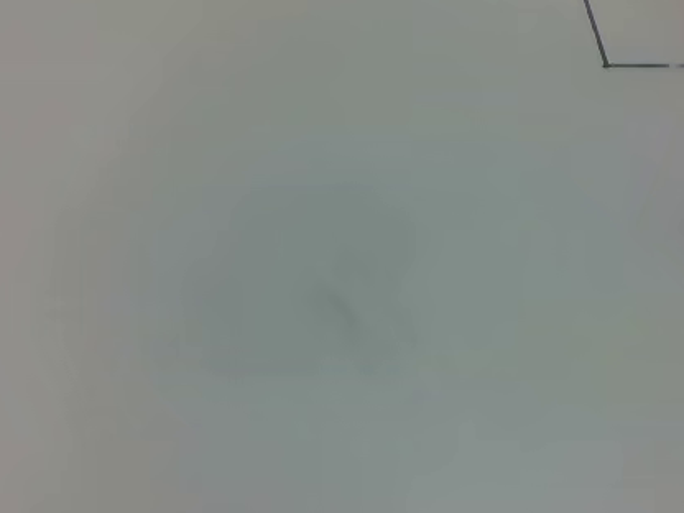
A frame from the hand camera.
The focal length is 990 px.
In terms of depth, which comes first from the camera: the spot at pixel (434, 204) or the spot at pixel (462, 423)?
The spot at pixel (462, 423)
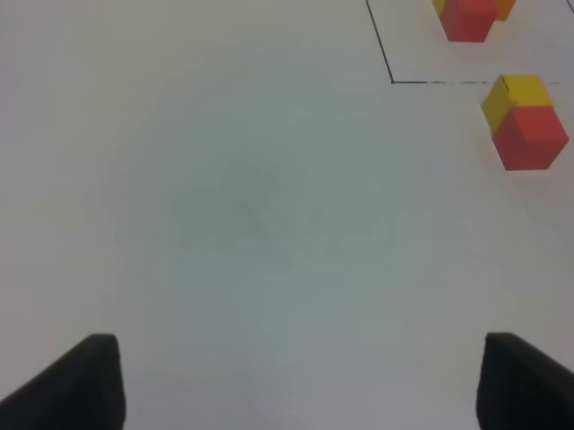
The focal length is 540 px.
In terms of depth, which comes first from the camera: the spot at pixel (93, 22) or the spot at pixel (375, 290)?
The spot at pixel (375, 290)
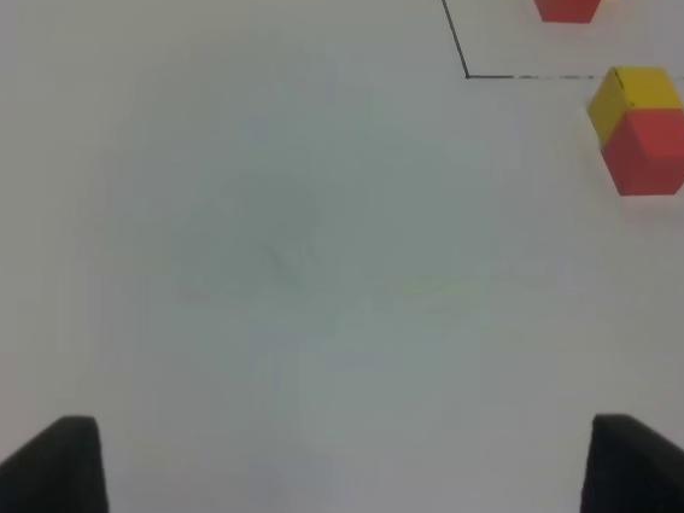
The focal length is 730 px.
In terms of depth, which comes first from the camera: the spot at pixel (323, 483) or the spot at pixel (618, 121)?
The spot at pixel (323, 483)
